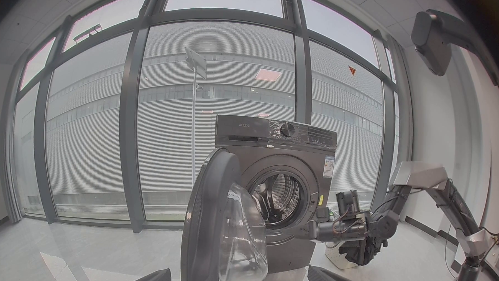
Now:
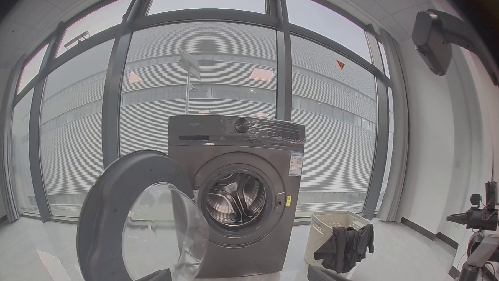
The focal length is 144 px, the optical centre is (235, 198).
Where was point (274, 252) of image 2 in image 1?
[304, 247]
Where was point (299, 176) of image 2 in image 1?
[330, 177]
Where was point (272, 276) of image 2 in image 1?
[299, 271]
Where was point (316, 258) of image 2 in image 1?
[341, 252]
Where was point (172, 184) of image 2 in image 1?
[238, 184]
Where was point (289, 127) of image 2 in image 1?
[324, 133]
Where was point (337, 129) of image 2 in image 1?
[348, 133]
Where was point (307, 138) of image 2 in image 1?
hidden
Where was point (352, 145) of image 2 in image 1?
[361, 148]
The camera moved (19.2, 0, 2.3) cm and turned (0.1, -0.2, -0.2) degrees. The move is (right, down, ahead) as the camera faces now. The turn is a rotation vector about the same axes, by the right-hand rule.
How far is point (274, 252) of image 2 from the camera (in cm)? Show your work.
In image 1: (304, 247)
Lens distortion: too large to triangulate
Depth ≈ 74.1 cm
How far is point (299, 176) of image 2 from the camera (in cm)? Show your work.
In image 1: (330, 177)
Lens distortion: too large to triangulate
Depth ≈ 62.3 cm
